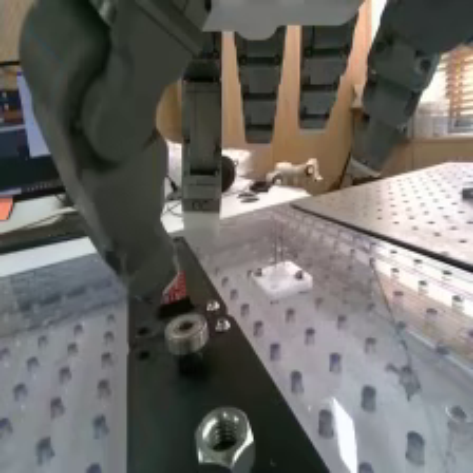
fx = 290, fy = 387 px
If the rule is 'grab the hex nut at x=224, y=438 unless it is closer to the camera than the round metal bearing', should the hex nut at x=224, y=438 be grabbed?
no
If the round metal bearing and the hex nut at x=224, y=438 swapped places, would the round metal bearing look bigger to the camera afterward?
yes
